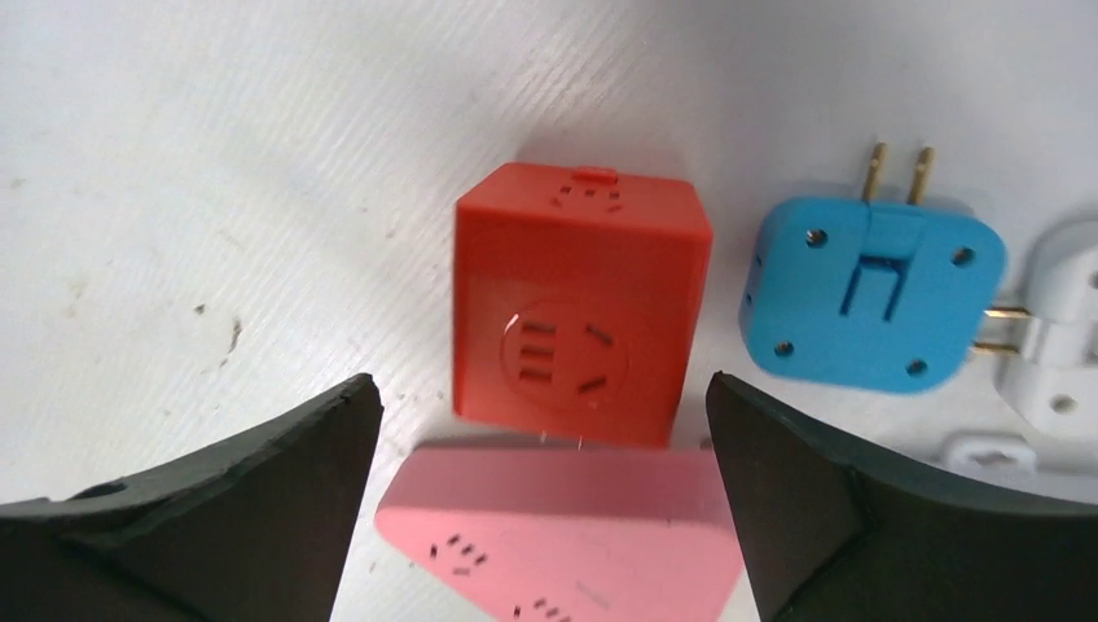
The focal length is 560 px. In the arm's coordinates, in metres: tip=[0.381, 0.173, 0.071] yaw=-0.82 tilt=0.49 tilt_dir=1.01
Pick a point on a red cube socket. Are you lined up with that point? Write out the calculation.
Red cube socket: at (584, 240)
Spot straight below the gripper: (544, 382)
Error right in the image ≈ 0.011 m
Error up in the image ≈ 0.042 m
Image right, in the arm's axes = (cos(yaw), sin(yaw)) = (cos(-0.82), sin(-0.82)) = (0.682, -0.731)
Image up, in the arm's axes = (-sin(yaw), cos(yaw)) = (0.731, 0.682)
Move = error right × image right + error up × image up = 0.011 × (0.682, -0.731) + 0.042 × (0.731, 0.682) = (0.038, 0.021) m
New position = tip + move = (0.381, 0.173) + (0.038, 0.021) = (0.419, 0.194) m
Distance to move = √(0.038² + 0.021²) = 0.043 m
Lined up (within 0.02 m)? 0.043 ≥ 0.02, so no
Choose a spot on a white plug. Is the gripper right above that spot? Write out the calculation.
White plug: at (1050, 376)
Spot straight below the gripper: (544, 382)
Error right in the image ≈ 0.147 m
Error up in the image ≈ -0.007 m
Image right, in the arm's axes = (cos(yaw), sin(yaw)) = (cos(-0.82), sin(-0.82)) = (0.682, -0.731)
Image up, in the arm's axes = (-sin(yaw), cos(yaw)) = (0.731, 0.682)
Move = error right × image right + error up × image up = 0.147 × (0.682, -0.731) + (-0.007) × (0.731, 0.682) = (0.095, -0.112) m
New position = tip + move = (0.381, 0.173) + (0.095, -0.112) = (0.476, 0.061) m
Distance to move = √(0.095² + (-0.112)²) = 0.147 m
Lined up (within 0.02 m)? 0.147 ≥ 0.02, so no
